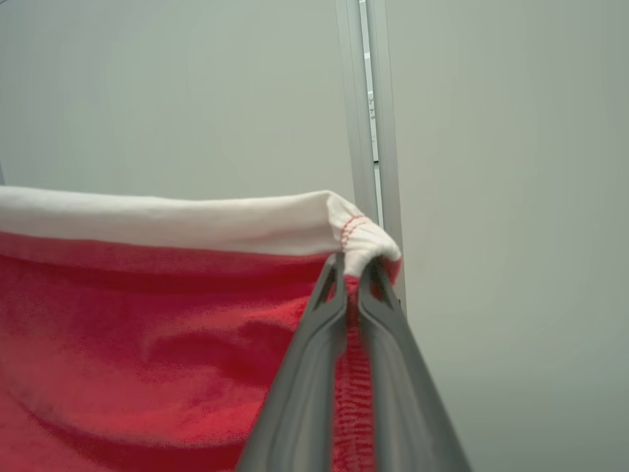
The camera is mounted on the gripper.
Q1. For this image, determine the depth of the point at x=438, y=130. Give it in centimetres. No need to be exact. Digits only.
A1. 49

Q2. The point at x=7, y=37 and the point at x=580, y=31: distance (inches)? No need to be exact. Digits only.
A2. 48

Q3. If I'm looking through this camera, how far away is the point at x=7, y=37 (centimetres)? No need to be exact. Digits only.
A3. 82

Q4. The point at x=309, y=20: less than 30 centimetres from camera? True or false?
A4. False.

